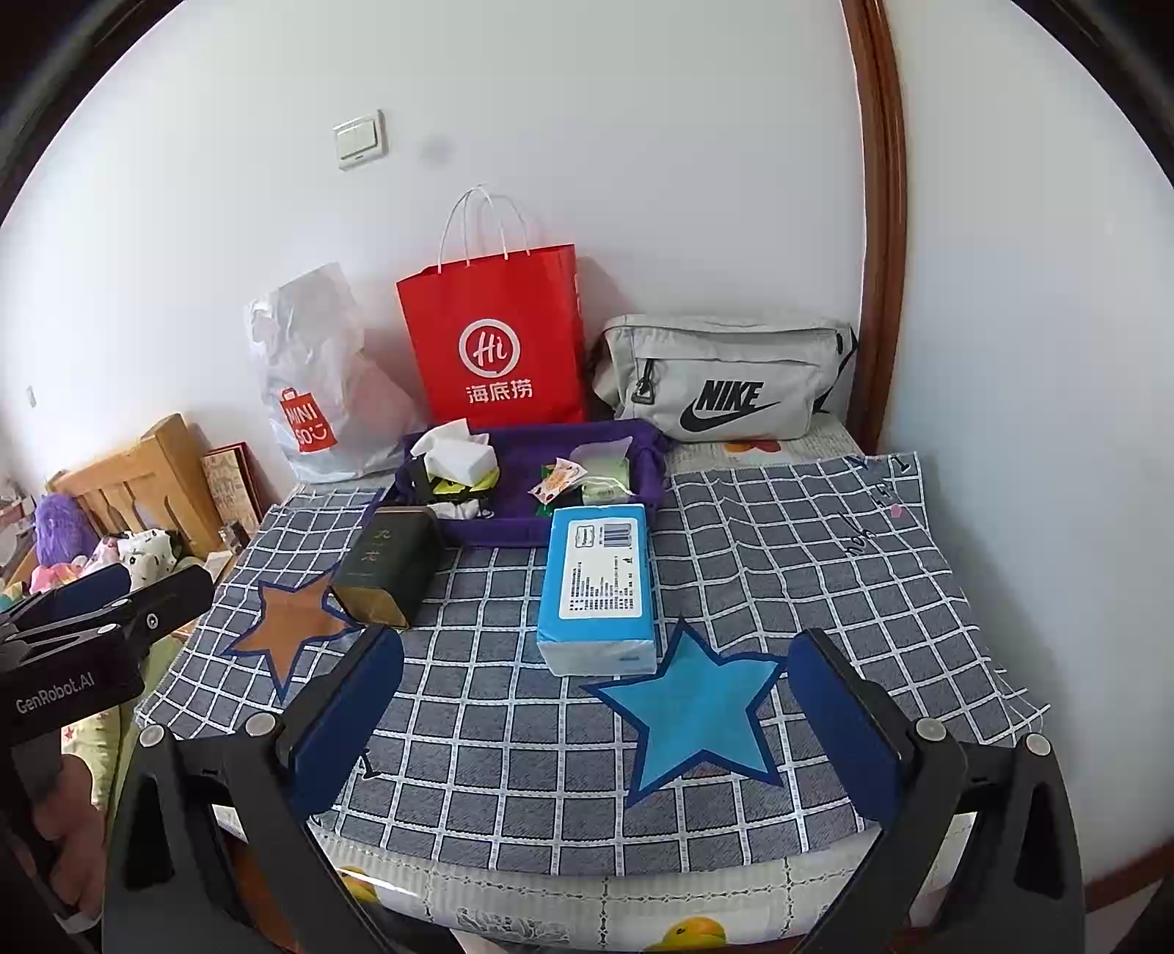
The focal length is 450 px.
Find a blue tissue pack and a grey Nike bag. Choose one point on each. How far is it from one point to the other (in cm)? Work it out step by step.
Blue tissue pack: at (596, 588), depth ~ 36.2 cm
Grey Nike bag: at (703, 379), depth ~ 57.5 cm
Offset across the image ~ 27.1 cm
Depth offset = 57.5 - 36.2 = 21.3 cm
Straight-line distance = sqrt(offset across the image**2 + depth offset**2) = sqrt(27.1**2 + 21.3**2) = 34.5 cm
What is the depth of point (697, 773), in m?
0.277
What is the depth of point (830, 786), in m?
0.249
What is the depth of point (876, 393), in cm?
67.4
